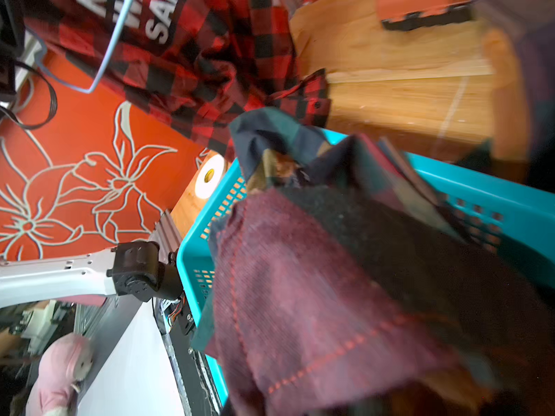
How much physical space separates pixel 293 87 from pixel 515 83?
33.6cm

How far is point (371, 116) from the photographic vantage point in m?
0.38

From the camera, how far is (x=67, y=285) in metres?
0.36

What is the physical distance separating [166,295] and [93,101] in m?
0.48

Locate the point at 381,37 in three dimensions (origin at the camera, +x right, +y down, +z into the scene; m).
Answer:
(0.188, -0.290, 0.431)

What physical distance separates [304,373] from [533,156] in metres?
0.26

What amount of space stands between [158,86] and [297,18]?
52.8cm

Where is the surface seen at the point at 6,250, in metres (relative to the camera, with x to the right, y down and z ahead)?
(-0.690, 0.101, 0.549)

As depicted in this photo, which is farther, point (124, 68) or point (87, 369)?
point (87, 369)

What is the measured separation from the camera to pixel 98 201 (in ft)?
2.05

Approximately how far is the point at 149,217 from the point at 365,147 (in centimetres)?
71.3

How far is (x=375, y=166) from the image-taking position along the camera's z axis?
202mm

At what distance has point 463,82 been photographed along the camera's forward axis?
0.31 metres

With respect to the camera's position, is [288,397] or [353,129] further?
[353,129]

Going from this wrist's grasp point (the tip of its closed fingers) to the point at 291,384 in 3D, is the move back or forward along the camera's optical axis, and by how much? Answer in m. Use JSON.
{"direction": "back", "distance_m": 0.031}

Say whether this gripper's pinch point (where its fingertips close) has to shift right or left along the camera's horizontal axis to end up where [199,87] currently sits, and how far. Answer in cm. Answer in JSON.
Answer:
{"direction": "left", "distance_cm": 13.1}

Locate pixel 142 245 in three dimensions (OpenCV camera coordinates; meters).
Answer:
(-0.258, 0.067, 0.429)

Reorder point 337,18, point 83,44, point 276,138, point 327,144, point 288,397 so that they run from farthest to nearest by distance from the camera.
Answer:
point 337,18 → point 83,44 → point 276,138 → point 327,144 → point 288,397

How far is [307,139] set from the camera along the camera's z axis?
27.7cm

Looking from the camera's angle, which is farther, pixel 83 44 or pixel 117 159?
pixel 117 159

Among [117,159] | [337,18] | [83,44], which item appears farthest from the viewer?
[117,159]

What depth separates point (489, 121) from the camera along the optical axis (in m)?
0.27

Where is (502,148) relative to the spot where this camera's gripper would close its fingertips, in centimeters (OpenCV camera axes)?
(19.8, -9.6, 11.5)

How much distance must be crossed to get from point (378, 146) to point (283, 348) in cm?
18.5

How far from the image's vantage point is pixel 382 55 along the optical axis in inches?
16.19

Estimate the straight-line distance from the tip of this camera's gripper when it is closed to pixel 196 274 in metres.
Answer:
0.28

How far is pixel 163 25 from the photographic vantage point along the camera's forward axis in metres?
0.40
